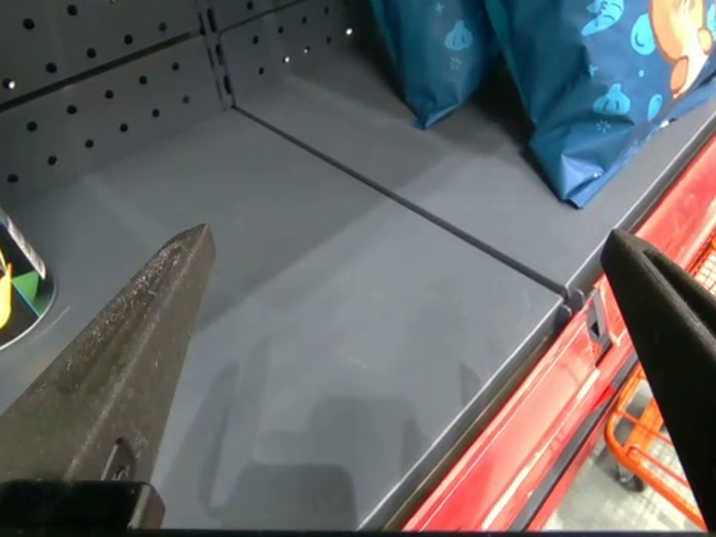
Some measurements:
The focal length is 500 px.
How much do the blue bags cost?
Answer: I can't tell the price of the blue bags from the photo.
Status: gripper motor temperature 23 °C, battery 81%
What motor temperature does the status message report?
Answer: 23 °C
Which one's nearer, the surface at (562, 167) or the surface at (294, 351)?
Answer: surface at (294, 351)
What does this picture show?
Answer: It shows a gripper's two dark jaws over a mostly empty grey store shelf with a red front edge, with blue bags at the back and a partly visible can-like container on the left.
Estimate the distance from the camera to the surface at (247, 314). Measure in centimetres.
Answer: 25.3
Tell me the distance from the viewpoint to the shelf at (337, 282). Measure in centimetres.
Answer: 26.4
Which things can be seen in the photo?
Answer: Two dark gripper jaws, a grey shelf with a perforated back panel, blue bags, a can-like container, a red shelf edge and part of an orange cart.
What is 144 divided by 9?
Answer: 16
